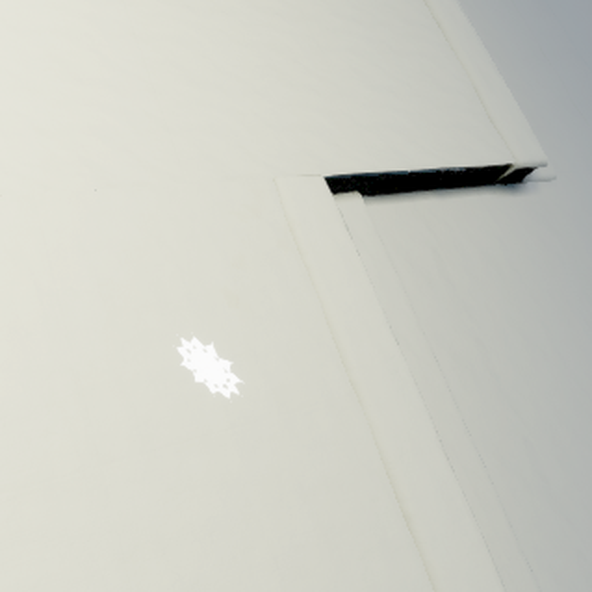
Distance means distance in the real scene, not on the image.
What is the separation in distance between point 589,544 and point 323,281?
7.06 ft

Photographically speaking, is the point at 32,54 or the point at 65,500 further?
the point at 32,54

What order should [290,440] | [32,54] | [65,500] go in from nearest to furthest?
[65,500], [290,440], [32,54]

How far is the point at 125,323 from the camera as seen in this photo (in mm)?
2509

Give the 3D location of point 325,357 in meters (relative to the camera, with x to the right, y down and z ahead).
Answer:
(0.13, 0.30, 2.89)

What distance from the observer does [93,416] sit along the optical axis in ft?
7.45

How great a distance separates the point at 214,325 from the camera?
8.84 ft

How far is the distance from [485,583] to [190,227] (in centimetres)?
211

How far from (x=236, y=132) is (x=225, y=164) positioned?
24cm

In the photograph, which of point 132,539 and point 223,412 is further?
point 223,412

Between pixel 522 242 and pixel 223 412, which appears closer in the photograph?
pixel 223 412

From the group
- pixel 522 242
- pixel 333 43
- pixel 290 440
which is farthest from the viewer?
pixel 522 242

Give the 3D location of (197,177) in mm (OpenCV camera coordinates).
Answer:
(-515, -607, 3029)

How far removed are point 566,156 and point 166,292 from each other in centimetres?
396

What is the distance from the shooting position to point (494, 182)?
14.8ft

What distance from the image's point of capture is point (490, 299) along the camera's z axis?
3.98 metres

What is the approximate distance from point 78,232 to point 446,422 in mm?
2141

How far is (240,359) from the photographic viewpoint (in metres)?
2.68

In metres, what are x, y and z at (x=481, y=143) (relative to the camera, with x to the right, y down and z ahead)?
(1.26, -1.05, 4.25)

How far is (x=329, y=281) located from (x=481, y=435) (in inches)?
51.5

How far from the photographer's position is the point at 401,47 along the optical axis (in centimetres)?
435

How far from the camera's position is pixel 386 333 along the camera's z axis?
3080 mm

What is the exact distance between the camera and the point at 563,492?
3.54 m
